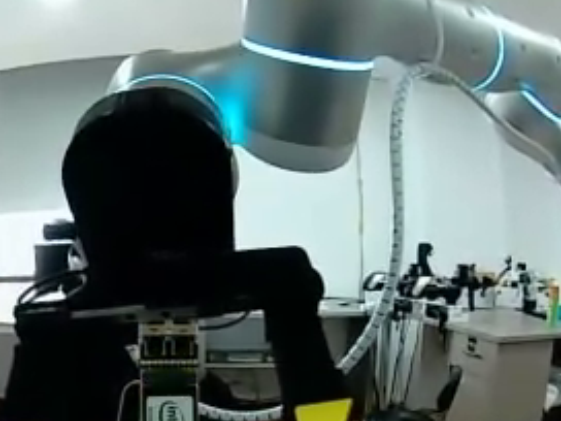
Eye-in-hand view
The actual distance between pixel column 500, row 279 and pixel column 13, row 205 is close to 3.46 m.
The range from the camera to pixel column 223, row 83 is 0.32 m.
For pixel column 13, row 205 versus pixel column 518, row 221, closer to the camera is pixel column 13, row 205.
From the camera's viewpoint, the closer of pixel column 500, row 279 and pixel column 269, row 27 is pixel column 269, row 27.
